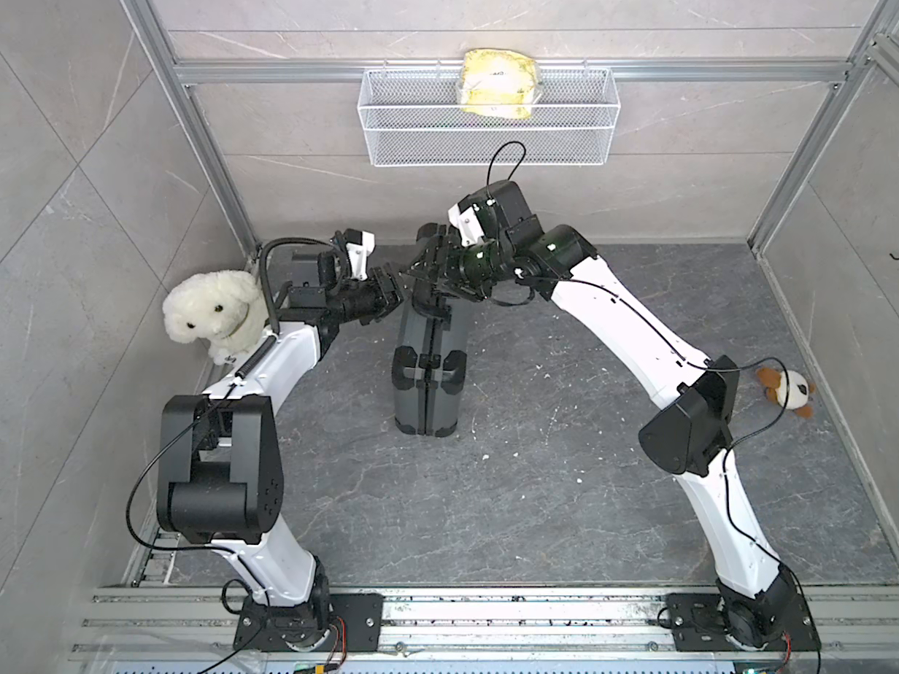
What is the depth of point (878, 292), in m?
0.924
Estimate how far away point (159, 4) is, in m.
0.868
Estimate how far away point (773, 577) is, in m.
0.649
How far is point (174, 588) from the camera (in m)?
0.797
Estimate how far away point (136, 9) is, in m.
0.838
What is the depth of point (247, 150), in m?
1.080
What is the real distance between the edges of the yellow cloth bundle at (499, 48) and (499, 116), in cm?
10.6
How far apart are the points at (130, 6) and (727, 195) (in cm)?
117.3
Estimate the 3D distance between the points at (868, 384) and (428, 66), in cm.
96.4
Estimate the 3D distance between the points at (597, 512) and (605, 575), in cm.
9.2
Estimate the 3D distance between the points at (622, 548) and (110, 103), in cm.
104.1
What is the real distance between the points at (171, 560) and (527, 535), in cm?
54.5
